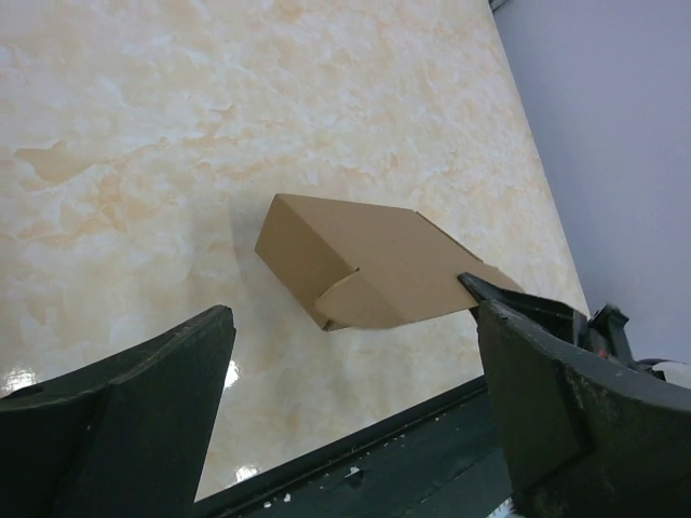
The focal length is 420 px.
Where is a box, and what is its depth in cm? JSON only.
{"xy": [368, 267], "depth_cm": 26.7}
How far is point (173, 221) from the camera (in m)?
0.324
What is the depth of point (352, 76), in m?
0.511
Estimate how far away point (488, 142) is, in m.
0.688
